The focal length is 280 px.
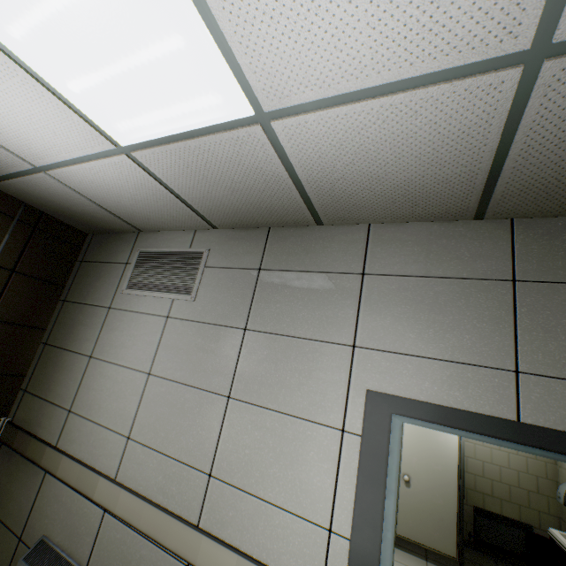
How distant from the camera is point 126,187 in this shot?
2.19m

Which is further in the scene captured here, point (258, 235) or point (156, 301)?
point (156, 301)

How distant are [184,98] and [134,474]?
8.12 ft

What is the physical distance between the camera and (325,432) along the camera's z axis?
66.0 inches

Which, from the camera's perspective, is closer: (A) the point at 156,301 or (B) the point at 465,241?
(B) the point at 465,241

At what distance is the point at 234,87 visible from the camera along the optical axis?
1.20 metres

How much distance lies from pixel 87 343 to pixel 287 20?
3064mm

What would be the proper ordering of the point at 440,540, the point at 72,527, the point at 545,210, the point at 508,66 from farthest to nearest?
the point at 440,540
the point at 72,527
the point at 545,210
the point at 508,66

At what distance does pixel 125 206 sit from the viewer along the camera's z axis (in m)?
2.53

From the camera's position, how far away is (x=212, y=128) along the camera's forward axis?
1467mm

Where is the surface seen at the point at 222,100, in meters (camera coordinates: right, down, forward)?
(-0.27, -0.82, 1.28)

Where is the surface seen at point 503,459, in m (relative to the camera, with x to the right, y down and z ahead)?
(3.88, 3.10, 4.98)

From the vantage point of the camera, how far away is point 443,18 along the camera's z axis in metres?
0.85

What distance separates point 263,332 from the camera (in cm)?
207

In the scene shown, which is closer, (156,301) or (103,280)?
(156,301)

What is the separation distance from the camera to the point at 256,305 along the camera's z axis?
7.12 feet

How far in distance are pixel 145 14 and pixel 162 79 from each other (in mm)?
243

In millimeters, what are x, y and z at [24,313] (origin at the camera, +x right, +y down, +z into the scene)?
(-2712, 320, 2967)

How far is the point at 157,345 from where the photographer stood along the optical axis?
2.43 metres

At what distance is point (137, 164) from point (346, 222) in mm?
1478

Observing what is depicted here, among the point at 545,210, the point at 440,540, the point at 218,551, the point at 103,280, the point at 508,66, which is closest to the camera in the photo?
the point at 508,66

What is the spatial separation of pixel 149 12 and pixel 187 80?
0.24 metres

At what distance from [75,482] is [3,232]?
2416mm
